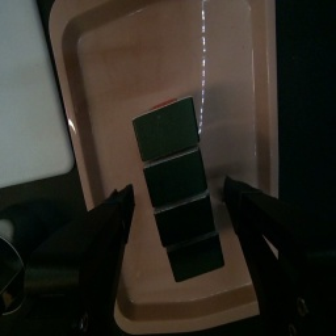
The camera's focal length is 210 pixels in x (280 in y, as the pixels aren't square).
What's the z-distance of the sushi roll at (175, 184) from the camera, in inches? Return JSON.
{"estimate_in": 4.9}
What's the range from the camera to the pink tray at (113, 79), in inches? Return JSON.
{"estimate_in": 6.2}
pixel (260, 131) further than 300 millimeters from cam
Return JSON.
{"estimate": false}
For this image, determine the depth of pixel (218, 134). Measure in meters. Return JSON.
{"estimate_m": 0.166}
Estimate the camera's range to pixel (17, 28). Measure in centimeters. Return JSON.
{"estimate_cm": 15.0}
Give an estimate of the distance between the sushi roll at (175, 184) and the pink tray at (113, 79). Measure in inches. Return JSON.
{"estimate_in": 3.2}
